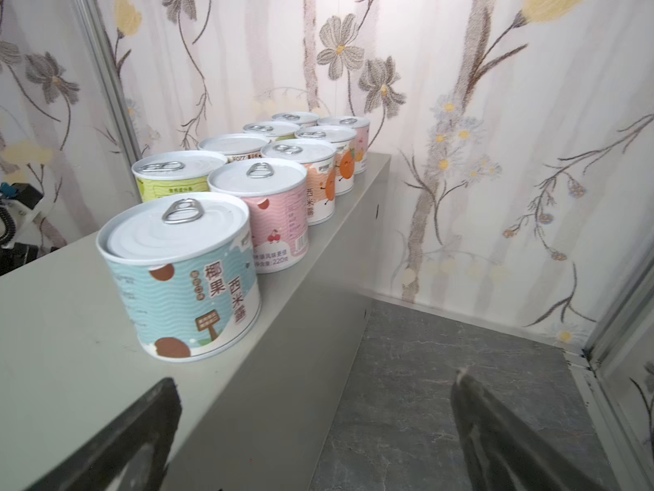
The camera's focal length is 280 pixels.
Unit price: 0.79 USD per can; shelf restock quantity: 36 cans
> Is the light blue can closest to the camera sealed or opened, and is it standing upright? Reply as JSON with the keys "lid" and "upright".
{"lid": "sealed", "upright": true}
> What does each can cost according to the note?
Each can costs 0.79 USD.
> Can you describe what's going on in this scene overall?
A group of colourful cans with pull-tab lids stands along a plain grey-white surface, with a light blue one closest to the camera. Behind them are pale walls decorated with flowers and branches, and a dark grey floor lies to the right. Dark, blurry gripper fingers poke in at the bottom of the view.
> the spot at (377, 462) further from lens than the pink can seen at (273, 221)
yes
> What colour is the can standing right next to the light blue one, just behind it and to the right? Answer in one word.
Pink
